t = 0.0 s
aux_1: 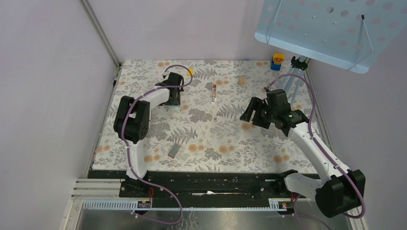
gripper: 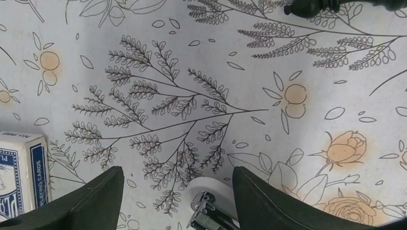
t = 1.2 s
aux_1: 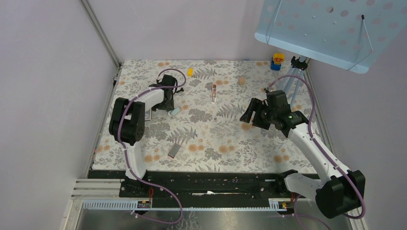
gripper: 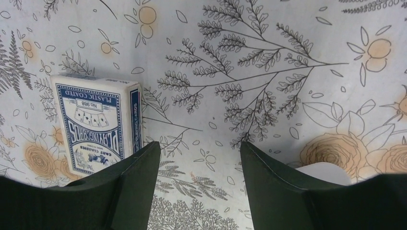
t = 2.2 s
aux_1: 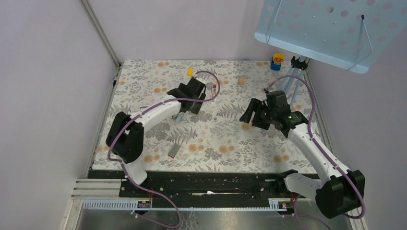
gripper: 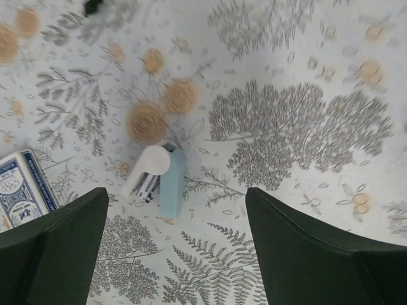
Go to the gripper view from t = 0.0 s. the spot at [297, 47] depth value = 14.0 cm.
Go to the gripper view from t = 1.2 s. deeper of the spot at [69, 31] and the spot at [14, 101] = The spot at [14, 101].
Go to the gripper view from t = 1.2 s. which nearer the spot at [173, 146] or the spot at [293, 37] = The spot at [293, 37].
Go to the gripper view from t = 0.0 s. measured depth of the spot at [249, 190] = 11.2 cm.
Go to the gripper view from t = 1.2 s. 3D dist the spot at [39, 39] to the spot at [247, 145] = 18.5 cm.
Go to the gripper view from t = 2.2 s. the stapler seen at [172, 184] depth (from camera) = 23.3 cm.
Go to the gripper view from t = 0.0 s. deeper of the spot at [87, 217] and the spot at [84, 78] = The spot at [84, 78].
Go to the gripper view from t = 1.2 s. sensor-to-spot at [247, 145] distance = 13.2 cm.
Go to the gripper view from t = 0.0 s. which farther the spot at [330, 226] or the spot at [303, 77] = The spot at [303, 77].
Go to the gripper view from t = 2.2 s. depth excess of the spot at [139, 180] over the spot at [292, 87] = 4.3 cm.
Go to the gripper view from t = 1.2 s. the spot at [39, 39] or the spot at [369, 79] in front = The spot at [369, 79].
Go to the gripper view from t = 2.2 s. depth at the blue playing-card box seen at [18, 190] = 28.3 cm.
